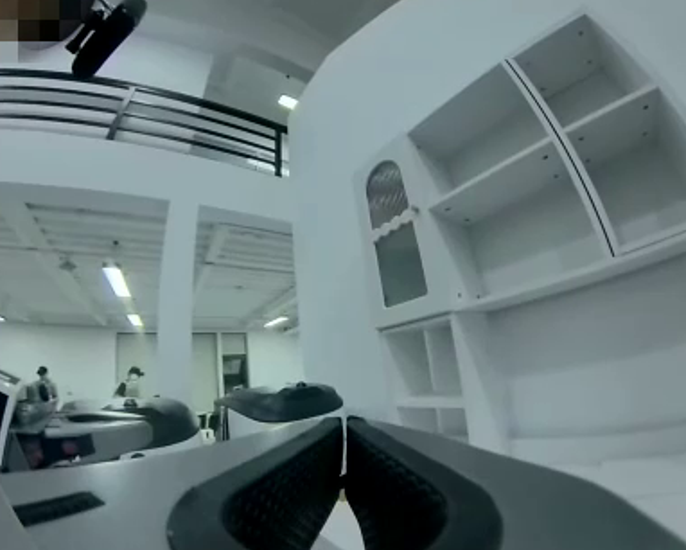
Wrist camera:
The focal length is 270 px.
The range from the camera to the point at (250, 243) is 117.0 inches.
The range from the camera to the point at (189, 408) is 33.3 inches.
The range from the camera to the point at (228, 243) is 113.9 inches.
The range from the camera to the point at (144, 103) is 77.0 inches.
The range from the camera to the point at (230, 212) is 80.0 inches.
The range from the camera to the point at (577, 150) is 20.9 inches.
